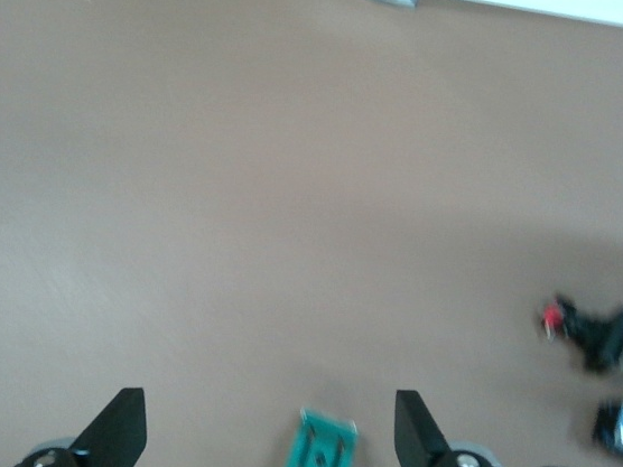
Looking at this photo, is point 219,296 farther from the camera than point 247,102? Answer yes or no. No
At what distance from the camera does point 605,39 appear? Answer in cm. The camera depth at point 605,39 is 52.4 cm.
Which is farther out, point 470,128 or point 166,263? Between point 470,128 and point 166,263, the more distant from the lens is point 470,128.
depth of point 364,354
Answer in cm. The photo places point 364,354 at a depth of 35.6 cm.
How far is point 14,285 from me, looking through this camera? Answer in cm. The z-distance from the camera to point 14,285 is 37.7 cm.
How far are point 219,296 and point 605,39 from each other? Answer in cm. Point 219,296 and point 605,39 sit about 52.9 cm from each other.
